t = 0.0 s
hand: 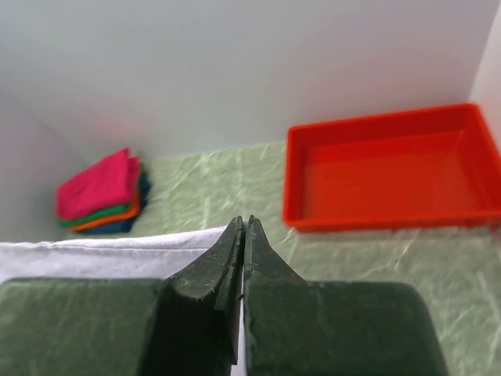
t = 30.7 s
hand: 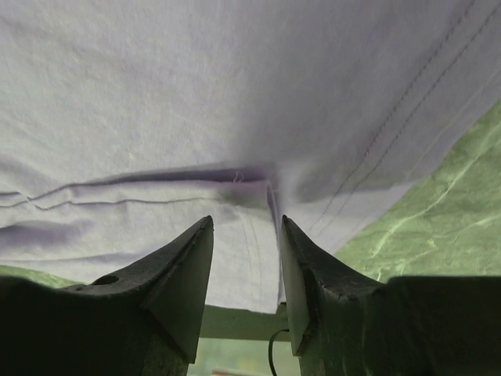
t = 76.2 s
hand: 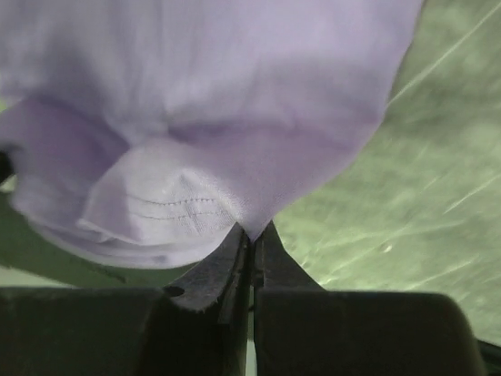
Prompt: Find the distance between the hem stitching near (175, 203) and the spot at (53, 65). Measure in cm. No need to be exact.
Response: 10

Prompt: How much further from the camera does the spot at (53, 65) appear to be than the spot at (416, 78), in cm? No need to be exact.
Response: 4

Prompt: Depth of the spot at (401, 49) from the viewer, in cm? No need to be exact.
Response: 15

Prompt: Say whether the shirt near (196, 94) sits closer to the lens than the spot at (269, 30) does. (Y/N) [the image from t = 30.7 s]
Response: N

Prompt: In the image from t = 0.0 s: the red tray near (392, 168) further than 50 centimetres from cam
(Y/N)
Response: Y

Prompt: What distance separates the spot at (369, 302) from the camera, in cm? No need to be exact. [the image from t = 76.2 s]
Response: 3

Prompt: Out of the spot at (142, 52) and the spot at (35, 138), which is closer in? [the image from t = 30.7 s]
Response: spot at (142, 52)

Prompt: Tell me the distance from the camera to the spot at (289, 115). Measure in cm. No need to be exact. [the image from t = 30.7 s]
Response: 12

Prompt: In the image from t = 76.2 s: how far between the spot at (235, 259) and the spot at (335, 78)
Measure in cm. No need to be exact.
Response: 11

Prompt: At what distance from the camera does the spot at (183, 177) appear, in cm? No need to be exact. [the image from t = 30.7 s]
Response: 16

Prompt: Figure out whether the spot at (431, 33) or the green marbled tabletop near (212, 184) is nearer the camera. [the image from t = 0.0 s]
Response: spot at (431, 33)

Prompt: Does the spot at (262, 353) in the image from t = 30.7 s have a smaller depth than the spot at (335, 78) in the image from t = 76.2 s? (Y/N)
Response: N

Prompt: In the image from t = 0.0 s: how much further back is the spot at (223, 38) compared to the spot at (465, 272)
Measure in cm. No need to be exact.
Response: 9

